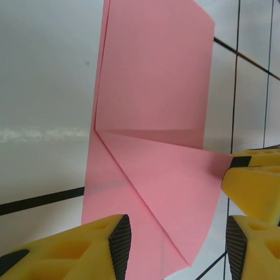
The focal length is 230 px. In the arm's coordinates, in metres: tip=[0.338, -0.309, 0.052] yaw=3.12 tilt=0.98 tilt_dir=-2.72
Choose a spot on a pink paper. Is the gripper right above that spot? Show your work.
Pink paper: pixel (155, 76)
Going straight down, the gripper lands at: (112, 202)
Offset right in the picture ≈ 0.033 m
Offset up in the picture ≈ 0.069 m
Picture right, in the arm's axes = (cos(yaw), sin(yaw)) = (cos(3.12), sin(3.12)) = (-1.000, 0.022)
Picture up, in the arm's axes = (-sin(yaw), cos(yaw)) = (-0.022, -1.000)
Move = offset right × picture right + offset up × picture up = 0.033 × (-1.000, 0.022) + 0.069 × (-0.022, -1.000) = (-0.035, -0.068) m
Goal = tip + move = (0.338, -0.309) + (-0.035, -0.068) = (0.303, -0.377) m
Length of the move = √((-0.035)² + (-0.068)²) = 0.076 m
Lined up (within 0.02 m)? 0.076 ≥ 0.02, so no
